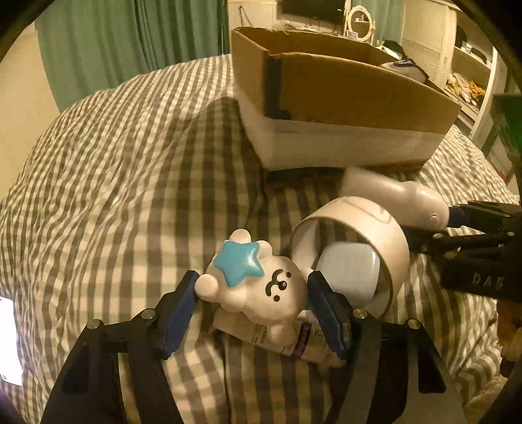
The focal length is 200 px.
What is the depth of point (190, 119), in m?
0.23
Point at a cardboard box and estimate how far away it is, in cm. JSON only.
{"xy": [316, 98], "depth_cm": 9.1}
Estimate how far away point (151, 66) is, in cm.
144.3
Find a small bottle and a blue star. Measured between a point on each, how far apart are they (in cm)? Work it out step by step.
Small bottle: pixel (310, 346), depth ~ 10.8 cm
Blue star: pixel (238, 262), depth ~ 10.4 cm
Difference across the image ~ 7.4 cm
Depth difference = 10.8 - 10.4 = 0.4 cm
Total distance = sqrt(difference across the image**2 + depth difference**2) = sqrt(7.4**2 + 0.4**2) = 7.4 cm
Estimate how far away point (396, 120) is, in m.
0.11
